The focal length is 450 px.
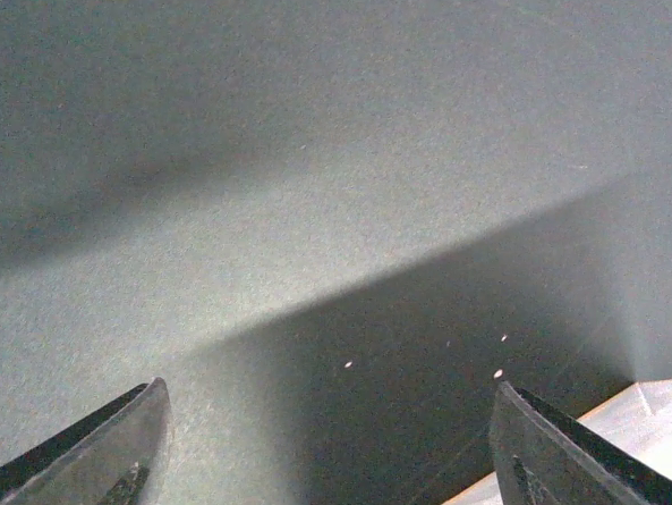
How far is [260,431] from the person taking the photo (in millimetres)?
160

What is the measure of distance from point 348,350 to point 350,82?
9.6 cm

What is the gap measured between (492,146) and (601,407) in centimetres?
16.5

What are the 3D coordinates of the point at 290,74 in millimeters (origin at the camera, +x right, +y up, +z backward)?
(-14, 56, -140)

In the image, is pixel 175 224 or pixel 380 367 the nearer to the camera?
pixel 175 224

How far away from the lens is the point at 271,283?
151 millimetres

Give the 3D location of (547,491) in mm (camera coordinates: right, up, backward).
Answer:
(35, -39, -73)

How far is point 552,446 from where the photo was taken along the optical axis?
0.069 meters

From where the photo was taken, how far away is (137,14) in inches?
4.71

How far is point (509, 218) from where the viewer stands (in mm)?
189

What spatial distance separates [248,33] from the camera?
132 mm

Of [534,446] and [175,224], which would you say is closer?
[534,446]

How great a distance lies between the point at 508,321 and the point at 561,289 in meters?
0.034

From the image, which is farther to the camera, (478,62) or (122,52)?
(478,62)

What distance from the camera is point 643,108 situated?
20.9 centimetres

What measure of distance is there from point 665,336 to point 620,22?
0.174 m

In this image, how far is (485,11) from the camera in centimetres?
16.4

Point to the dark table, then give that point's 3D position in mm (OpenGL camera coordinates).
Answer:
[307,185], at (-10, 22, -149)
